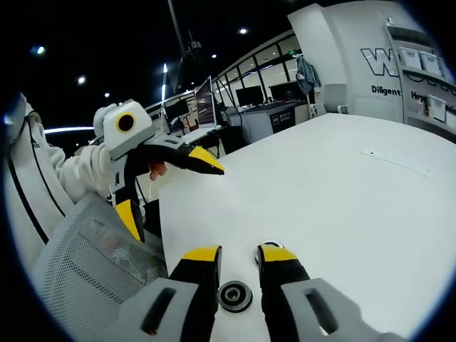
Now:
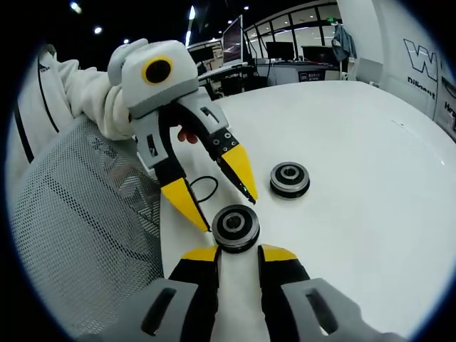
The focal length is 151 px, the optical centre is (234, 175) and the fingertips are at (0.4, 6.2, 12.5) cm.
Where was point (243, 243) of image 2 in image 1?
[240, 307]
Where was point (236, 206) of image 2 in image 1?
[232, 283]
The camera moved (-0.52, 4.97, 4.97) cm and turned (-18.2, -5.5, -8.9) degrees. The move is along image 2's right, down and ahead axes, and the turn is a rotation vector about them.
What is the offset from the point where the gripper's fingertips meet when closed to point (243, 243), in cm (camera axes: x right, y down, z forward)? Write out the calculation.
Same point in image 1: (240, 307)
Lens distortion: too large to triangulate
Depth ≈ 11.2 cm
Right of the camera ≈ 0.7 cm
Down from the camera ≈ 5.5 cm
Offset = (right, down, depth) − fingertips = (0.7, 5.5, 11.2) − (0.4, 6.2, 12.5) = (0.3, -0.7, -1.3) cm
Between the fingers? yes
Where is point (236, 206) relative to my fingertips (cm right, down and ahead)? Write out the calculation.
Same point in image 1: (232, 283)
Lens distortion: too large to triangulate
Depth ≈ 13.9 cm
Right of the camera = (x − centre x) × depth ÷ focal length = (236 − 234) × 13.9 ÷ 151 = 0.2 cm
Down from the camera = (y − centre y) × depth ÷ focal length = (206 − 175) × 13.9 ÷ 151 = 2.9 cm
Offset = (right, down, depth) − fingertips = (0.2, 2.9, 13.9) − (0.4, 6.2, 12.5) = (-0.2, -3.3, 1.4) cm
Between the fingers? no
